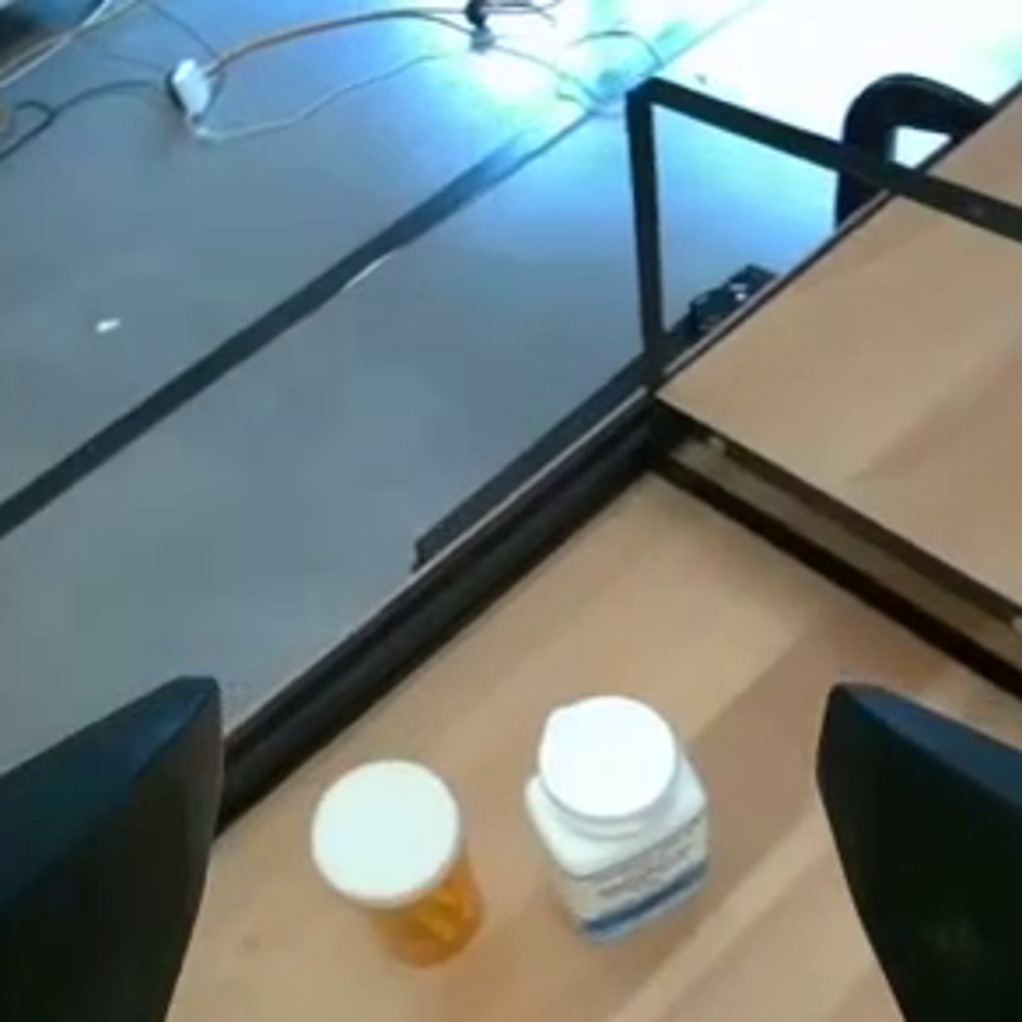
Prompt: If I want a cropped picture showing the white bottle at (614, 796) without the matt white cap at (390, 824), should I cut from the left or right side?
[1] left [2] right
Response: [1] left

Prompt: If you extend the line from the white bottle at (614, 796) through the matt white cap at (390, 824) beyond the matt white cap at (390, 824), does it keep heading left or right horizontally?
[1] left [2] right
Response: [1] left

